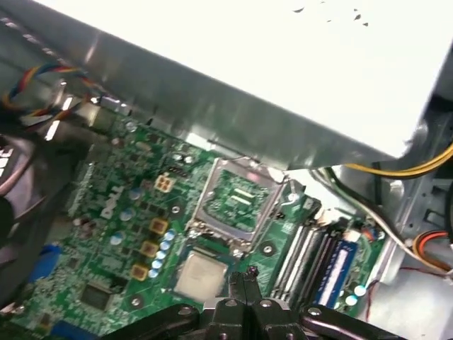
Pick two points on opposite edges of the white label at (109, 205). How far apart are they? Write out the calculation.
Actual span: about 2.5 cm
Opposite edges: (105, 217), (118, 187)
Apparent span = sqrt((118 - 105)^2 + (217 - 187)^2) = 33 px
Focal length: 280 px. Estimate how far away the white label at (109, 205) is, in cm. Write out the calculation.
Depth = focal length * actual span / apparent span = 280 * 2.5 / 33 = 21.2 cm
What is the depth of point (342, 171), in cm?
22.4
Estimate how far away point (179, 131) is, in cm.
21.8
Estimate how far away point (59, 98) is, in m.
0.175
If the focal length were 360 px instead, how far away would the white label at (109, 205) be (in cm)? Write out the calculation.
Depth = focal length * actual span / apparent span = 360 * 2.5 / 33 = 27.3 cm
